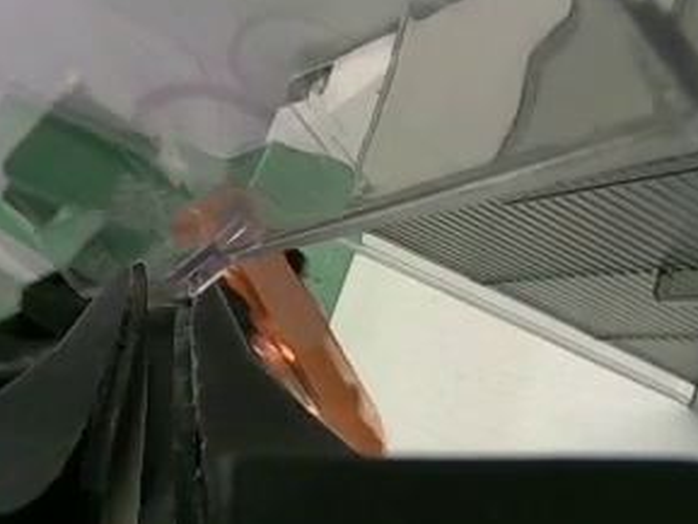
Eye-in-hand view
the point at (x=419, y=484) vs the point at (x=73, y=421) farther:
The point at (x=73, y=421)
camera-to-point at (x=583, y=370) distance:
17.8 inches
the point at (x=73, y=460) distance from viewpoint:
3.1 inches
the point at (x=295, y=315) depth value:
10.2 inches
